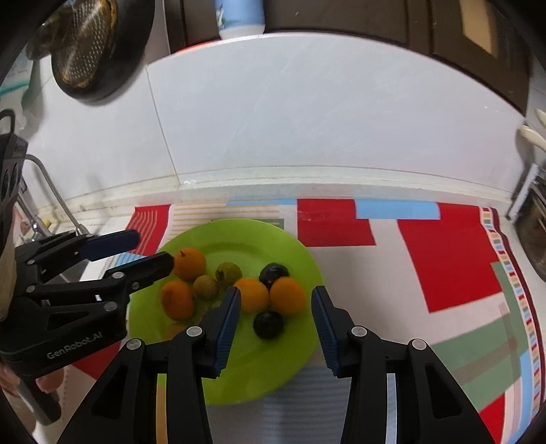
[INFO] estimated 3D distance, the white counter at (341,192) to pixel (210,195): 19.5 cm
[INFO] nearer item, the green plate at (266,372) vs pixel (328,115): the green plate at (266,372)
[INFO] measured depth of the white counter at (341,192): 28.9 cm
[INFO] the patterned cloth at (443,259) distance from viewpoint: 22.2 cm
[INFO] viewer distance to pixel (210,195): 30.7 cm
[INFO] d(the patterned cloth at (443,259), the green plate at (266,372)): 26.4 cm
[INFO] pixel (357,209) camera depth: 28.4 cm
